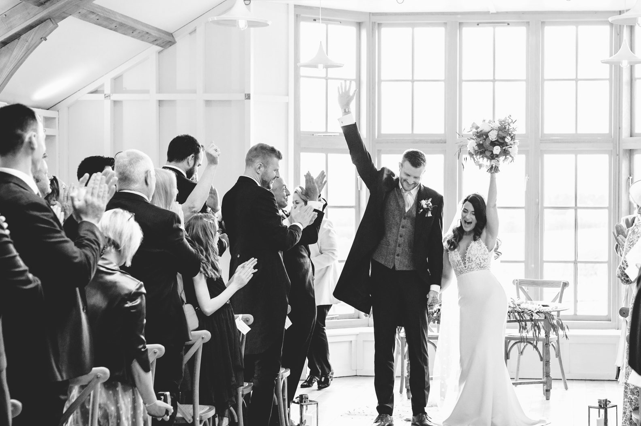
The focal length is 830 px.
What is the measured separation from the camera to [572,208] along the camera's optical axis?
8.30m

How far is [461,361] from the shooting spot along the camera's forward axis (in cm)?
577

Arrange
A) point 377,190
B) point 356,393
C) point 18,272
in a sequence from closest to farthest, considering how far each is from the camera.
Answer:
point 18,272, point 377,190, point 356,393

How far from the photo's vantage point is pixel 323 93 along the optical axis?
828cm

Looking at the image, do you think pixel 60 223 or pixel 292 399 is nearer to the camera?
pixel 60 223

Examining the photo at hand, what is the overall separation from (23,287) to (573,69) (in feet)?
23.2

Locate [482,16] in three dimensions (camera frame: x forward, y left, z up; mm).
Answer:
(8298, -1621, 1969)

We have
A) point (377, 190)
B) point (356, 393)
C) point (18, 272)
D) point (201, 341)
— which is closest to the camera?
point (18, 272)

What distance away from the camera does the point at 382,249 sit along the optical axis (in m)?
5.74

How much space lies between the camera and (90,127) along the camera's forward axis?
26.9ft

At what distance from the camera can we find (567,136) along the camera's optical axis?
8.30 m

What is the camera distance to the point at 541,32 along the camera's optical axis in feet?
27.2

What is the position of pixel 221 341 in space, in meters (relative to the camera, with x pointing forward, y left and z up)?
(4.09, 0.48, -0.63)

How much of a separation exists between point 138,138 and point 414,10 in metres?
3.01

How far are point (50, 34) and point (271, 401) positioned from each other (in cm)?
377

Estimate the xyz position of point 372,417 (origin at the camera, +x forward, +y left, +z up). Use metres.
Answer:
(6.21, -0.38, -1.52)

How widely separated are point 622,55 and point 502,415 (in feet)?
9.77

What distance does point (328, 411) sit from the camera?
644cm

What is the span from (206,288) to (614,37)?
587 cm

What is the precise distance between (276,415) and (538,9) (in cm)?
504

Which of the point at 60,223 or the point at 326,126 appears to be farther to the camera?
the point at 326,126

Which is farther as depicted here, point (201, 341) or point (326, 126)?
point (326, 126)

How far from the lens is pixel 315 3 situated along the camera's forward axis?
804 centimetres
